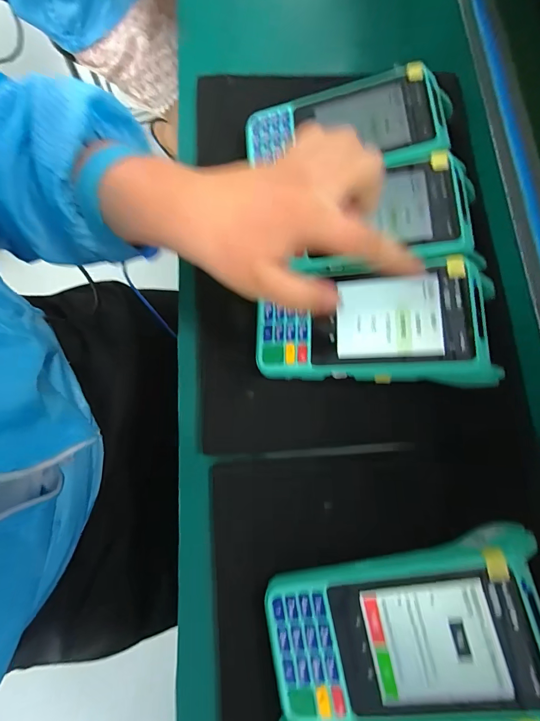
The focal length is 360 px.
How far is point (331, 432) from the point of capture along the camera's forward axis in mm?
269

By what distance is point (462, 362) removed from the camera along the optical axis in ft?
0.709

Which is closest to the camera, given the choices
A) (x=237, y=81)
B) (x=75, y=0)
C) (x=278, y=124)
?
(x=278, y=124)

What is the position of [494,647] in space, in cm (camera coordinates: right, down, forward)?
(11.6, 14.8, 18.7)

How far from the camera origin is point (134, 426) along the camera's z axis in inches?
17.63

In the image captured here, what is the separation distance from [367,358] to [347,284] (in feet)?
0.178

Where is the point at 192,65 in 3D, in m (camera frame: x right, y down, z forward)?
(-0.196, -0.743, 0.911)

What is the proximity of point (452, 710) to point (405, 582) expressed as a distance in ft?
0.201

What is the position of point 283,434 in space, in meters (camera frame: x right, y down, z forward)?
(0.010, 0.055, 0.268)

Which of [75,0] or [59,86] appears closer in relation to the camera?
[59,86]

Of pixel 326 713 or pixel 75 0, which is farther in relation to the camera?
pixel 75 0

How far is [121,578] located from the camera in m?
0.392

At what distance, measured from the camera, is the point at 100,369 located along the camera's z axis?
437 millimetres

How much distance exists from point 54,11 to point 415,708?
955mm

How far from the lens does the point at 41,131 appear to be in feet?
0.733

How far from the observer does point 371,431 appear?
10.54 inches

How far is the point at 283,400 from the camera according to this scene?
266 millimetres

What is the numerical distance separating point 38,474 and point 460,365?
0.255 m

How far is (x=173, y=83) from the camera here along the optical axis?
2.154ft

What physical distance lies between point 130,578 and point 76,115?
42.7 cm

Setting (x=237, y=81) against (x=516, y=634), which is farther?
(x=237, y=81)

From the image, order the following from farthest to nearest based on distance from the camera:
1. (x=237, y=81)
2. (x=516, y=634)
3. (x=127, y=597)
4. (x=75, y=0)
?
(x=75, y=0) → (x=127, y=597) → (x=237, y=81) → (x=516, y=634)

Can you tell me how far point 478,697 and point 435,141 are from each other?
0.332 meters
